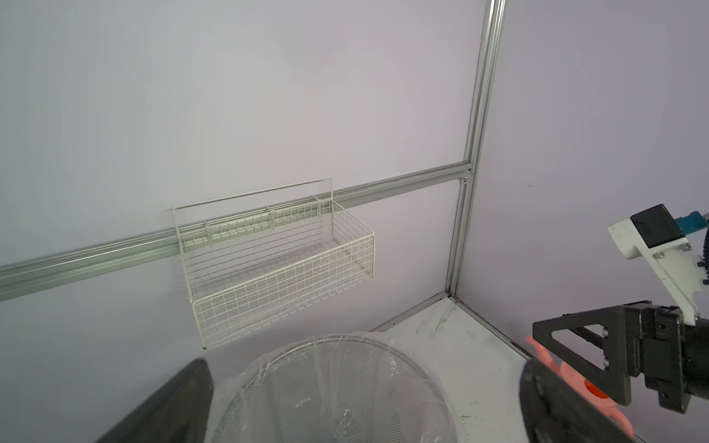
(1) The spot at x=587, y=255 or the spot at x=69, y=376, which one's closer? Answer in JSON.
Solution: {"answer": "spot at x=69, y=376"}
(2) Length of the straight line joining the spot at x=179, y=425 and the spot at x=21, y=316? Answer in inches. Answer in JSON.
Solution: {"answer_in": 20.7}
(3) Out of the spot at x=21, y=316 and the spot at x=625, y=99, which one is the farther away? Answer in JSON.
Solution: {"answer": "spot at x=625, y=99"}
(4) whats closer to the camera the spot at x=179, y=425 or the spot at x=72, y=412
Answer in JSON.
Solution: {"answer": "spot at x=179, y=425"}
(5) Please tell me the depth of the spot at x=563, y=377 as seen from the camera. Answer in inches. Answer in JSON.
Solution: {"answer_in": 22.9}
